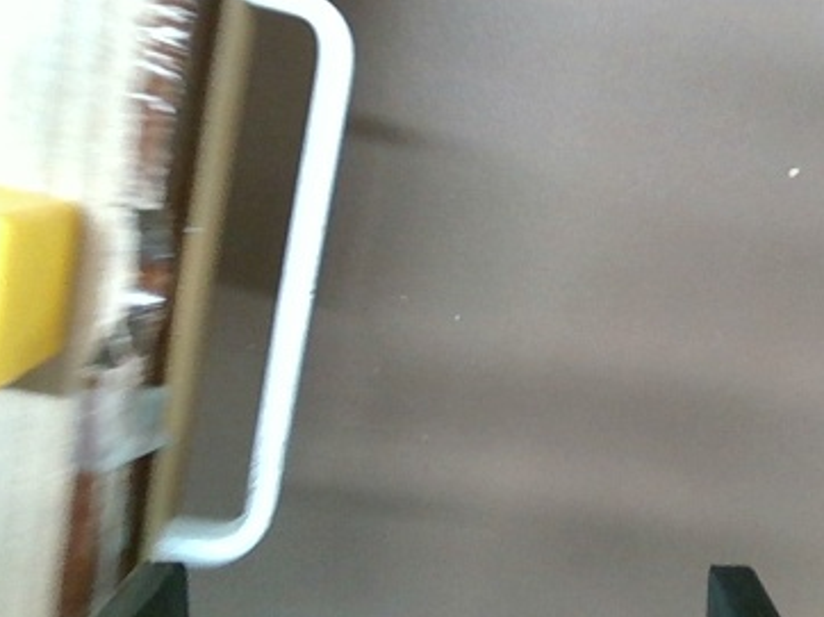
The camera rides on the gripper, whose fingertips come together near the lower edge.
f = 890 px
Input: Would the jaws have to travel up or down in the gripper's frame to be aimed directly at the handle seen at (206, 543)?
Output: Down.
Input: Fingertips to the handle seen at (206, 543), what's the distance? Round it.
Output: 12 cm.
